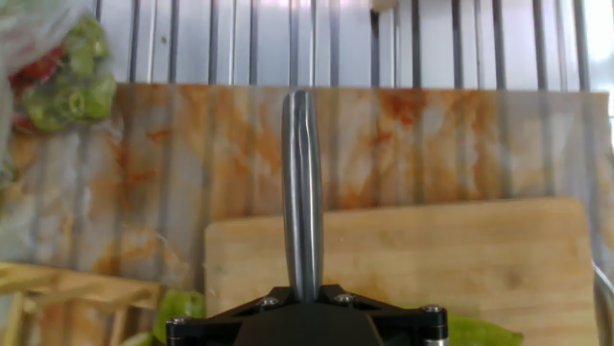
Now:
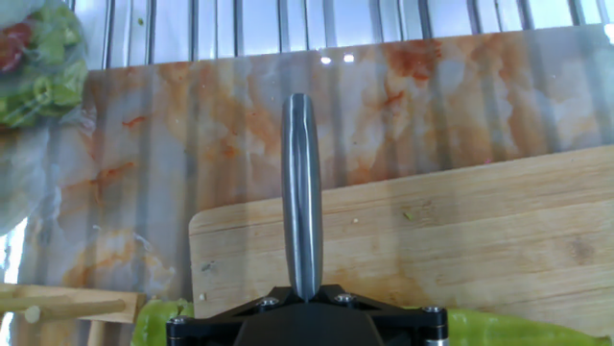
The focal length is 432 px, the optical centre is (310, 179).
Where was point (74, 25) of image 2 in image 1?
[101, 37]
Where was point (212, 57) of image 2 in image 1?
[229, 83]
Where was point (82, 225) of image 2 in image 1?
[110, 222]
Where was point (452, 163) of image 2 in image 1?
[424, 198]
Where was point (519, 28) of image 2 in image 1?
[494, 87]
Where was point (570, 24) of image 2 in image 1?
[535, 88]
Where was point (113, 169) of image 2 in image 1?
[138, 175]
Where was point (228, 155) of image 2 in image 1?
[239, 172]
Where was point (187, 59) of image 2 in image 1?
[206, 82]
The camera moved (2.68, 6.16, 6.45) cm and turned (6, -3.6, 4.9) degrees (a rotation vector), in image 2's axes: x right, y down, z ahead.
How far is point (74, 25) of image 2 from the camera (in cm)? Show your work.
Match in image 1: (101, 37)
Lens distortion: small
Corrected for the turn = (101, 37) rotated by (-6, 3.6, -4.9) degrees = (130, 105)
Shift in y = 105 - 25 = 80 px
Pixels from centre = 105 - 179 = -74 px
Depth = (focal length * move down - pixels from centre * move ahead) / shift = (432 * 6.16 - (-74) * 6.45) / 80 = (2661.12 - (-477.3)) / 80 = 3138.42 / 80 = 39.2 cm
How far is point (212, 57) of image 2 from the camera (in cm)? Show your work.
Match in image 1: (229, 83)
Lens distortion: small
Corrected for the turn = (229, 83) rotated by (-6, 3.6, -4.9) degrees = (252, 136)
Shift in y = 136 - 57 = 79 px
Pixels from centre = 136 - 179 = -43 px
Depth = (focal length * move down - pixels from centre * move ahead) / shift = (432 * 6.16 - (-43) * 6.45) / 79 = (2661.12 - (-277.35)) / 79 = 2938.47 / 79 = 37.2 cm
